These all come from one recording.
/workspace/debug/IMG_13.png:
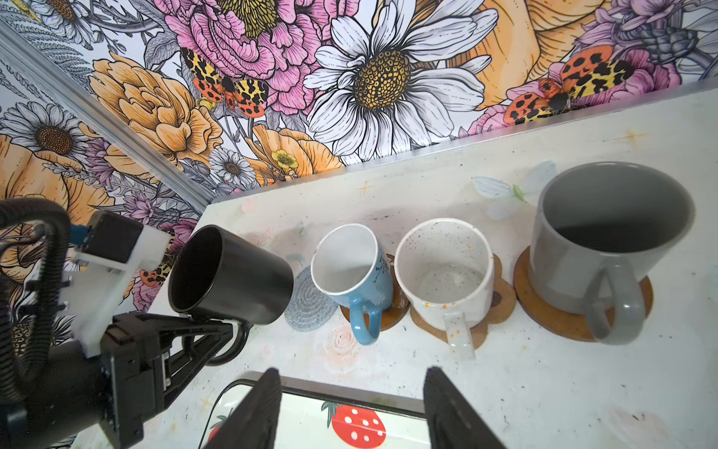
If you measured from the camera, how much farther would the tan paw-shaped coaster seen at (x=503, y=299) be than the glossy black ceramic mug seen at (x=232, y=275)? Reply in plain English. Looks like 5.1 centimeters.
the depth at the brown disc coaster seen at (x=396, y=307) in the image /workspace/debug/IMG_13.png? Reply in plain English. 33.2 centimeters or so.
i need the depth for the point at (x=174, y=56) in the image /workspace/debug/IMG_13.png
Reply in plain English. 45.6 centimeters, roughly.
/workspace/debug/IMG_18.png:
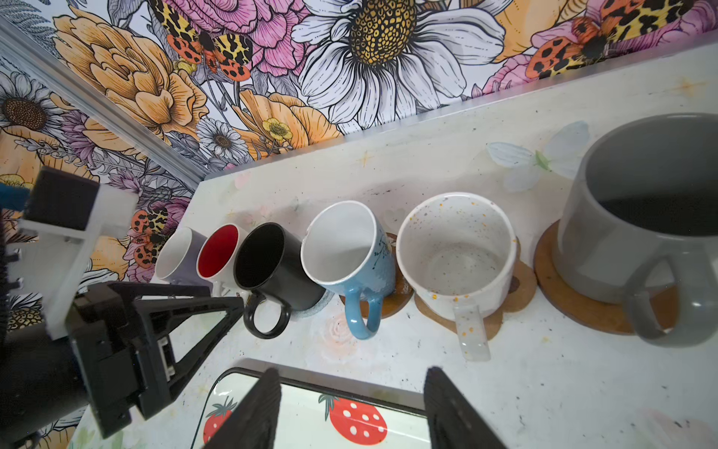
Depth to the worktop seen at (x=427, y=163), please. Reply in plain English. It's about 37.9 centimeters away.
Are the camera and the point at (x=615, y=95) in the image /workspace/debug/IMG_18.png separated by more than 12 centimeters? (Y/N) Y
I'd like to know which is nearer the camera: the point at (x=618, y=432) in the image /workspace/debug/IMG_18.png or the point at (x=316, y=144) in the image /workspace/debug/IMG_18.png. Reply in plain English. The nearer one is the point at (x=618, y=432) in the image /workspace/debug/IMG_18.png.
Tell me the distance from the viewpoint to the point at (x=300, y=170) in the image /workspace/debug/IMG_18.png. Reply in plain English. It's about 51.9 centimeters away.
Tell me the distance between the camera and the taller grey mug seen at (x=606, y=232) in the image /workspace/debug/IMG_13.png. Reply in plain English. Its depth is about 22.7 centimeters.
